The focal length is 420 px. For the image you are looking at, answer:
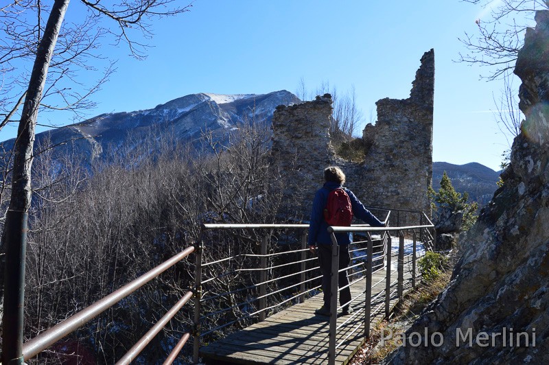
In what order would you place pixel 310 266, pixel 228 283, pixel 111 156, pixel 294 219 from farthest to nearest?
pixel 111 156 > pixel 294 219 > pixel 310 266 > pixel 228 283

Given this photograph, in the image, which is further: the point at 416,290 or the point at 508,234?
the point at 416,290

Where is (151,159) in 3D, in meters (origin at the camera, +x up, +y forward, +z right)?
(1.71, 31.31, -9.14)

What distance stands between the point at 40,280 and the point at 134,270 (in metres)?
3.20

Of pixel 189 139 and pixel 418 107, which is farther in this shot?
pixel 189 139

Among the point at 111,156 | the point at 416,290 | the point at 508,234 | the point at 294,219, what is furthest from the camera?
the point at 111,156

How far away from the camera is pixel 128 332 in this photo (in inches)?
541

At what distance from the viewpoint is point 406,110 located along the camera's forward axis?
1736cm

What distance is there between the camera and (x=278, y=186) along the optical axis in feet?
51.6

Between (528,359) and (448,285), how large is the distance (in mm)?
1075

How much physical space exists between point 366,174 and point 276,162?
3775 millimetres

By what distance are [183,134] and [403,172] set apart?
5148cm

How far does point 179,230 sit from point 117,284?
13.0 feet

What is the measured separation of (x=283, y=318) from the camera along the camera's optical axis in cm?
484

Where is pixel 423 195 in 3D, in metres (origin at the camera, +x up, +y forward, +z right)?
(-0.56, 17.61, 6.23)

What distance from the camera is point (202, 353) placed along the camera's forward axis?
12.2 feet

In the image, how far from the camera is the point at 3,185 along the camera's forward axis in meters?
6.66

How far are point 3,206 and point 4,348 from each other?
1473 centimetres

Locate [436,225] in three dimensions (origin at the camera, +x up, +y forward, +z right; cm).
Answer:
(-156, 1535, 588)

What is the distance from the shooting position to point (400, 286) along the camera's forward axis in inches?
229

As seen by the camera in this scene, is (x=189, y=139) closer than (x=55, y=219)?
No

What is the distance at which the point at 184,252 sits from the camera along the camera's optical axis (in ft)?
9.92

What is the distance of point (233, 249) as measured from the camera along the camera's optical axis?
11.7m
